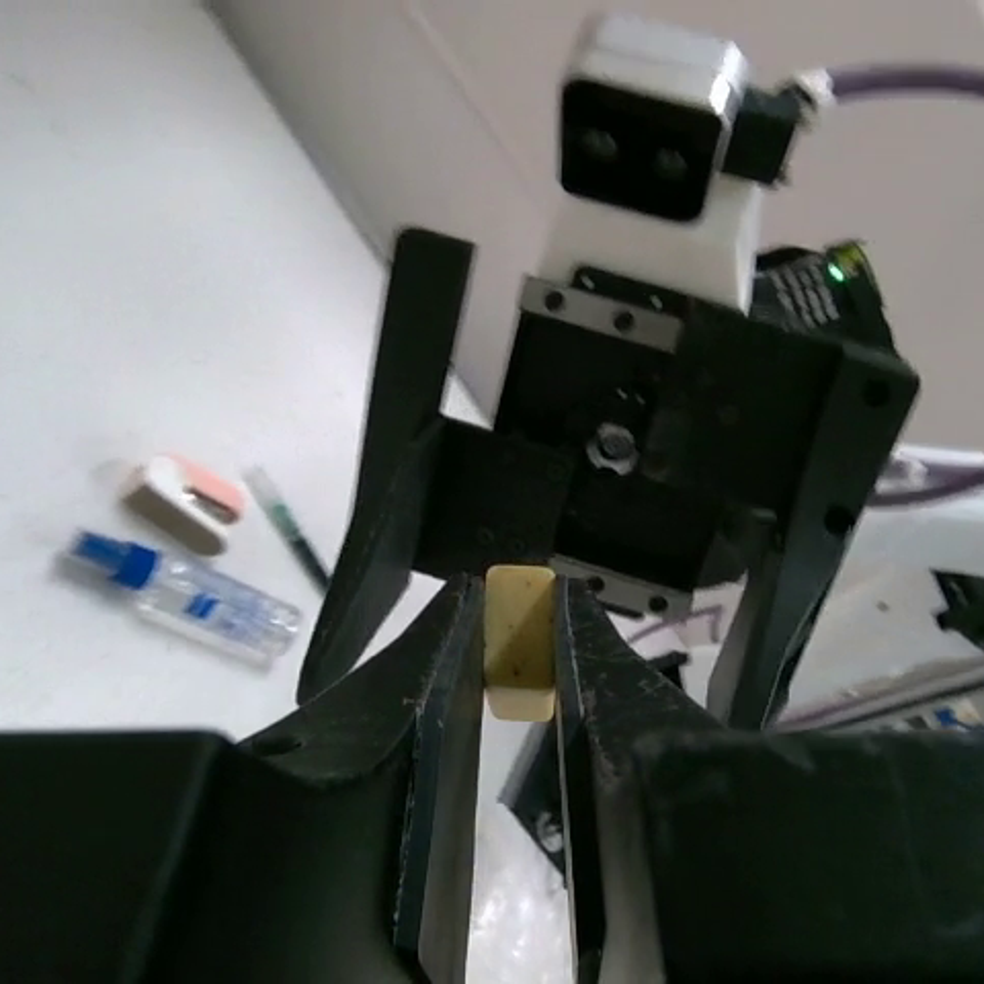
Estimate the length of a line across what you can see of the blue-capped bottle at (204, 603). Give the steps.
Physical size ≈ 12.8 cm
Edges: (71, 545), (291, 641)
Apparent size = √((291 - 71)² + (641 - 545)²) = 240 px
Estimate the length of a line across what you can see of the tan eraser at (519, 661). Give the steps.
Physical size ≈ 2.7 cm
Edges: (519, 566), (519, 720)
Apparent size = 720 - 566 = 154 px
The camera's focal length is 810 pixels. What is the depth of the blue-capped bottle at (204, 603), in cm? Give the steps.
Depth = focal length × physical size / apparent size = 810 × 12.8 / 240 = 43.2 cm
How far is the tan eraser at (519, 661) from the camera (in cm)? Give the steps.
Depth = focal length × physical size / apparent size = 810 × 2.7 / 154 = 14.2 cm
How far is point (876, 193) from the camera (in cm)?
70.5
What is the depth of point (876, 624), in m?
0.504
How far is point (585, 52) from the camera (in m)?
0.187
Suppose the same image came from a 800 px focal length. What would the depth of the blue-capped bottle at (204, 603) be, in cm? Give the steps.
Depth = focal length × physical size / apparent size = 800 × 12.8 / 240 = 42.7 cm
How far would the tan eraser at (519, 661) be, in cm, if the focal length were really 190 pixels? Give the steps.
Depth = focal length × physical size / apparent size = 190 × 2.7 / 154 = 3.3 cm
